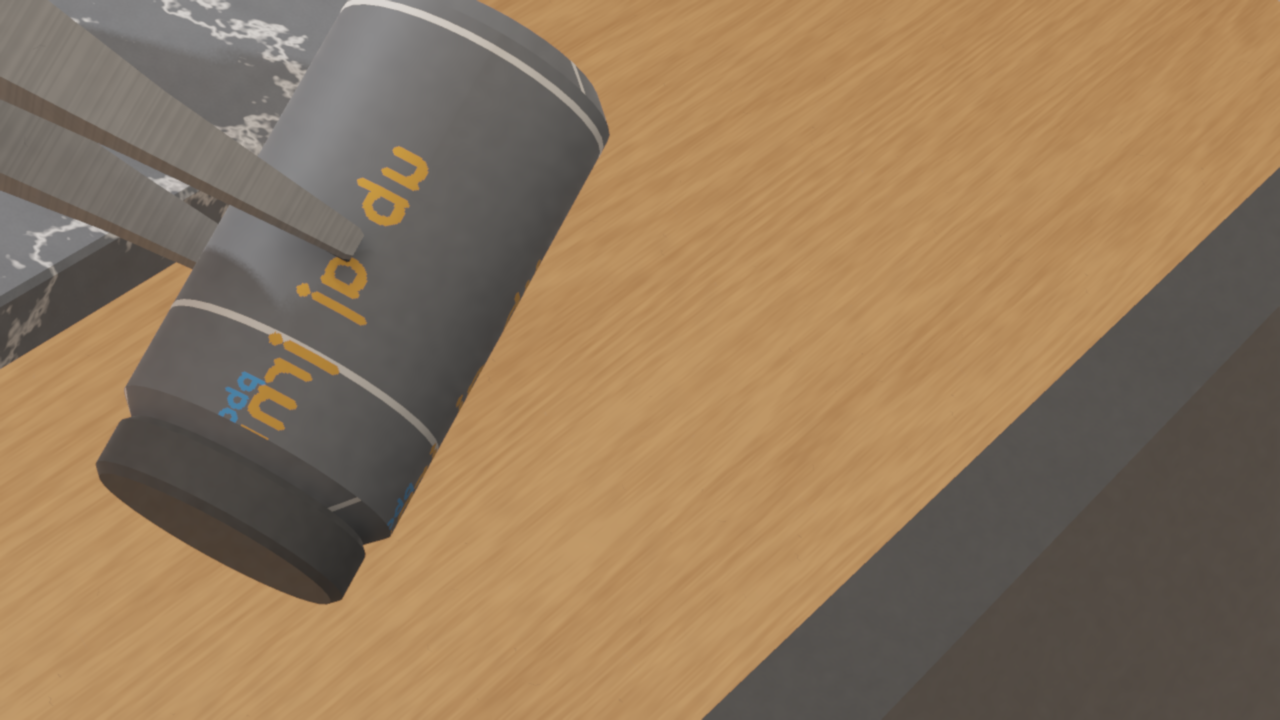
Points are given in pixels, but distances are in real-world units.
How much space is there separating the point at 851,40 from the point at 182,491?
2596 millimetres

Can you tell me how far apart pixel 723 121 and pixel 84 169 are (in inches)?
91.18

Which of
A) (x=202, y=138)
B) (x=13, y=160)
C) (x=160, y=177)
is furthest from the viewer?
(x=160, y=177)

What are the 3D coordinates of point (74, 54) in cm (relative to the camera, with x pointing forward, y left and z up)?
(81.8, 12.2, 6.6)

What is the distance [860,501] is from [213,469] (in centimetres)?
198.5

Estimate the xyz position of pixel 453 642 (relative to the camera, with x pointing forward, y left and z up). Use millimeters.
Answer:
(2529, 124, -188)

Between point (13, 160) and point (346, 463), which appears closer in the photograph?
point (346, 463)

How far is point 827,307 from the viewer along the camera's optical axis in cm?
301.0

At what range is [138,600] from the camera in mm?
2473

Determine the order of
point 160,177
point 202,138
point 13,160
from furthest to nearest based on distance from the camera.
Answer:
1. point 160,177
2. point 13,160
3. point 202,138

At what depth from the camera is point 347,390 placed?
83.9 centimetres

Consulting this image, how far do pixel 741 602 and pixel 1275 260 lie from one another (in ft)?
6.352

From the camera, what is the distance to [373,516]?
85.0cm

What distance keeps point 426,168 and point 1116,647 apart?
199 millimetres

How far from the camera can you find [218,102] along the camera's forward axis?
1.214 m

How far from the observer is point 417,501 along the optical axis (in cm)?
264.7

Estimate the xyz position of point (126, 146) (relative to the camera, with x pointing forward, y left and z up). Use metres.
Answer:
(0.827, 0.111, 0.046)

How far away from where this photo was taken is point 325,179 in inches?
33.45

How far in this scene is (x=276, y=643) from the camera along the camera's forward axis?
2477 mm

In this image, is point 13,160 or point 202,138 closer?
point 202,138

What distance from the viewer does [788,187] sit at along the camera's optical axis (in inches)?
123.94

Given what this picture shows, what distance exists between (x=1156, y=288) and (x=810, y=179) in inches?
97.06
